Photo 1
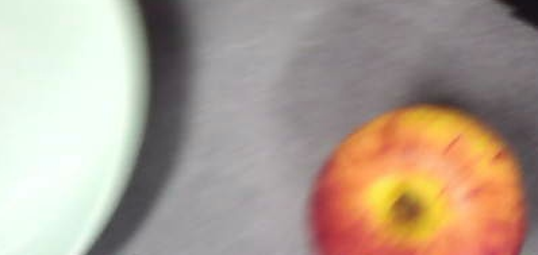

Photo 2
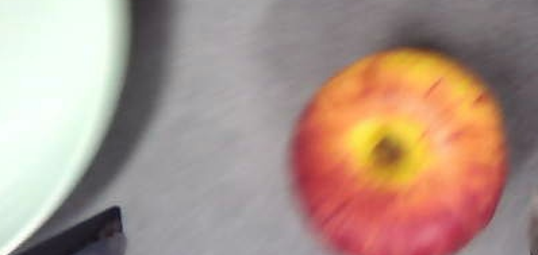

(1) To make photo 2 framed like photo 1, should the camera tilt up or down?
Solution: up
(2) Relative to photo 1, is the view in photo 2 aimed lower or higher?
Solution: lower
